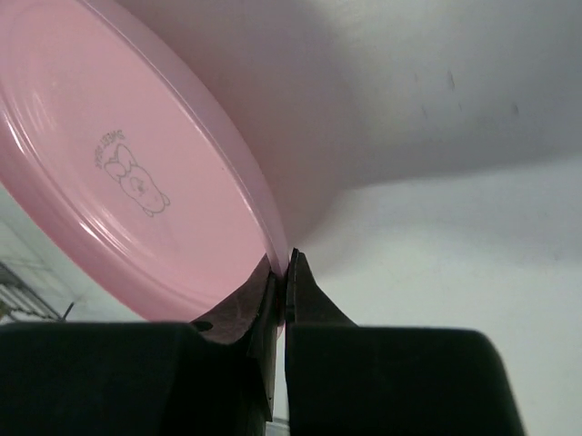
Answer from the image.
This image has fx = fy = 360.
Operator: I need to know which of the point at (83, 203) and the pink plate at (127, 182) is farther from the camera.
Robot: Probably the point at (83, 203).
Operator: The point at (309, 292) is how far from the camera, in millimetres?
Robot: Maybe 98mm.
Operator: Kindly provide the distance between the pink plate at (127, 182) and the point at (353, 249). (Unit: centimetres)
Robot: 11.8cm or so.
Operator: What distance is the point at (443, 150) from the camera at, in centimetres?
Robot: It's 13.1cm away.
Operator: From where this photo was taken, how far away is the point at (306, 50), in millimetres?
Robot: It's about 124mm away.
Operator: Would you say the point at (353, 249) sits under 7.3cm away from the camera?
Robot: no
